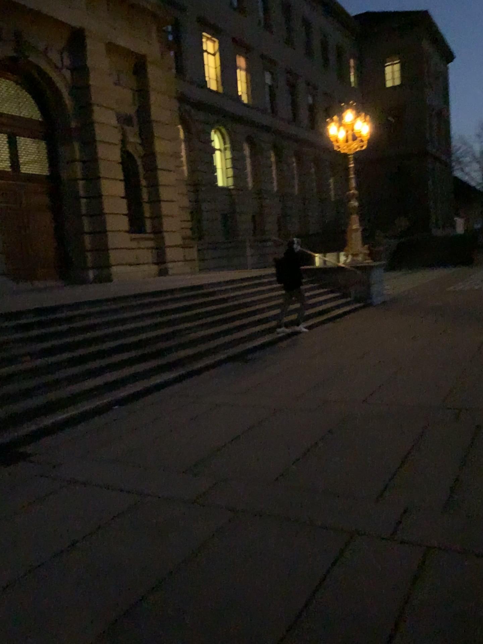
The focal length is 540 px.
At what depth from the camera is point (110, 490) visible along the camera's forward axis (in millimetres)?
3830

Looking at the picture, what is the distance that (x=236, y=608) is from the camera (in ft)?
7.91

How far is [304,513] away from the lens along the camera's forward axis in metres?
3.24

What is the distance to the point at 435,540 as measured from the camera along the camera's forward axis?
9.24ft

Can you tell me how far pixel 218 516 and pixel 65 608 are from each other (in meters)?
1.05

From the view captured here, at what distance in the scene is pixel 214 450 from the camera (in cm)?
445

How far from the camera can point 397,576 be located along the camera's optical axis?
100 inches

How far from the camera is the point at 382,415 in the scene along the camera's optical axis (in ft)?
16.2

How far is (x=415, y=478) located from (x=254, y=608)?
1.65m

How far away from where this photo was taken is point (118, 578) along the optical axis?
2.73m

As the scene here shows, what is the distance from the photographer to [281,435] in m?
4.68

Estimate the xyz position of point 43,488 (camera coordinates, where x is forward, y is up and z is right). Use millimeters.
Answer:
(3988, -1287, -1469)

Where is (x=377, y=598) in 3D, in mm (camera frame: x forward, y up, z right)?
(2402, -1270, 613)

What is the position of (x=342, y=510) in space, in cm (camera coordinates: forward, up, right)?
(323, -118, 61)
